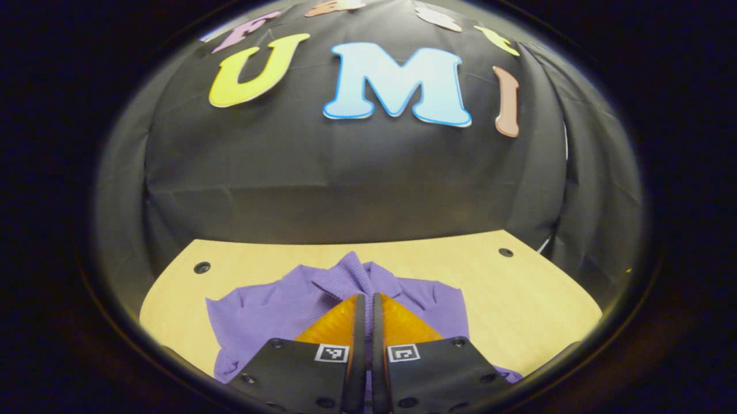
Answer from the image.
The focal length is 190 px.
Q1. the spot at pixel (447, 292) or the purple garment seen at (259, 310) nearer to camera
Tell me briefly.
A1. The purple garment seen at (259, 310) is the nearer one.

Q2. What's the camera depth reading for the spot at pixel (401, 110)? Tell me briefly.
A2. Depth: 39.3 centimeters.

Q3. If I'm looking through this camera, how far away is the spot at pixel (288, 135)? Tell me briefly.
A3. 41.4 centimeters, roughly.

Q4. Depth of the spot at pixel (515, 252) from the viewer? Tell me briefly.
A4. About 44.6 centimeters.

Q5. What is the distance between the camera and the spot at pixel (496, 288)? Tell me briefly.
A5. Looks like 31.5 centimeters.

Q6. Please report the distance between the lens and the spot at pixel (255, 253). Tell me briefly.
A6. The depth is 41.8 centimeters.

